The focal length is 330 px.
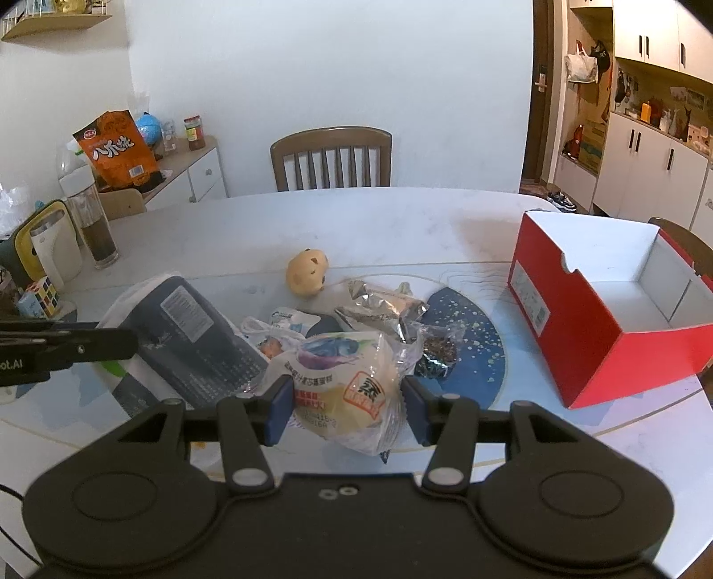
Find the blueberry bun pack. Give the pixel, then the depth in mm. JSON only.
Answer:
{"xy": [346, 383], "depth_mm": 121}

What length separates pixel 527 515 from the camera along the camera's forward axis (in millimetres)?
43

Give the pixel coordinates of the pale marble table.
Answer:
(357, 214)

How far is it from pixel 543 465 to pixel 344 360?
0.274ft

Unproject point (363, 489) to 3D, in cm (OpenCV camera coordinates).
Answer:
(0.1, 3.4, 5.6)

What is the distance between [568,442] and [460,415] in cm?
3.2

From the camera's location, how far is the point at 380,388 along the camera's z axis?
123 mm

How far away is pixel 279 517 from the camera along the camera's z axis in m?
0.047

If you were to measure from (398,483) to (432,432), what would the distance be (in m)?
0.042

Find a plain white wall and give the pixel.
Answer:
[339, 67]

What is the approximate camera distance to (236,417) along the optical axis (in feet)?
0.270

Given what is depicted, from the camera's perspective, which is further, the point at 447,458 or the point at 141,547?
the point at 447,458

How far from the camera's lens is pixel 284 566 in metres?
0.036

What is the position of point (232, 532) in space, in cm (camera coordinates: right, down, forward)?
(-2.1, 3.6, 4.2)

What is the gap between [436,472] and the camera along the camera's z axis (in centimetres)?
6.0

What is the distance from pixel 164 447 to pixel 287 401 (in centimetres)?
5.7

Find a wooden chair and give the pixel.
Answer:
(331, 139)

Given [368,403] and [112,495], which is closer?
[112,495]

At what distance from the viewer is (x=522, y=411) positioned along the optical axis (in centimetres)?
8.3

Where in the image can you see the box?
(611, 312)

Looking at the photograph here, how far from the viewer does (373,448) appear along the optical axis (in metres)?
0.124

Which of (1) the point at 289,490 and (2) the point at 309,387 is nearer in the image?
(1) the point at 289,490
